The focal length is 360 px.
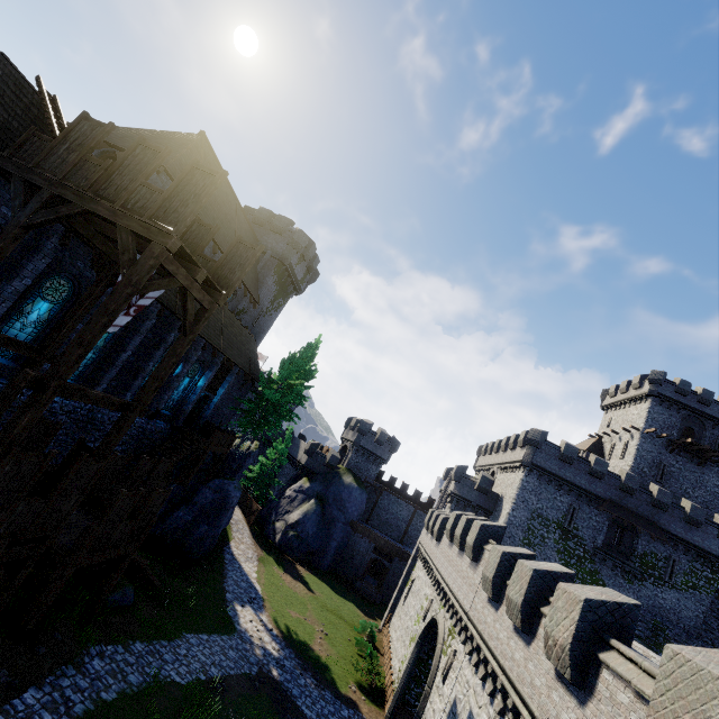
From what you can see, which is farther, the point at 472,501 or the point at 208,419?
the point at 472,501

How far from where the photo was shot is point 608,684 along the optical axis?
7508mm

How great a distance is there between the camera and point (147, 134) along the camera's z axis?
21516 millimetres

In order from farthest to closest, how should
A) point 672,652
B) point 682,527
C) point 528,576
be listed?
point 682,527
point 528,576
point 672,652

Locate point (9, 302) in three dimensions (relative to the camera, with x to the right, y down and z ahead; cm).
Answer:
(-1203, -195, 1236)

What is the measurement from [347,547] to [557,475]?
24.4m

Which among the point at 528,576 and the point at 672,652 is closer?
the point at 672,652

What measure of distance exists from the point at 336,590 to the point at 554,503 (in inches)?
917

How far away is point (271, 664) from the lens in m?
20.1

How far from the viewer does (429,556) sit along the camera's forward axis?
27609 mm

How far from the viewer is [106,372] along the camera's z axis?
1750 cm

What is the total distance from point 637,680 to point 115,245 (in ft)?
59.1

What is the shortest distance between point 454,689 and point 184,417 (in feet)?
70.3

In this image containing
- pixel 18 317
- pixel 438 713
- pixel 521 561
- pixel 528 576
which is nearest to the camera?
pixel 528 576

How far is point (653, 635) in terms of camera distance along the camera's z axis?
3134 cm

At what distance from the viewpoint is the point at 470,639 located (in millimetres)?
15086

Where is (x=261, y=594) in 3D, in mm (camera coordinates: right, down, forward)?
(-7438, 17810, 27203)

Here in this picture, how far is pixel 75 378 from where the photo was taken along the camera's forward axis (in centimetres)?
1658

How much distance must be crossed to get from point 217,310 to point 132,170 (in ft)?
53.3

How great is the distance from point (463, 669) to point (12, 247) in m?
21.5

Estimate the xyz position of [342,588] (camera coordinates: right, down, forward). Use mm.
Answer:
(-1818, 23868, 37531)

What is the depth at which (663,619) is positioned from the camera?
105 feet

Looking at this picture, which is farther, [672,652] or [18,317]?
[18,317]
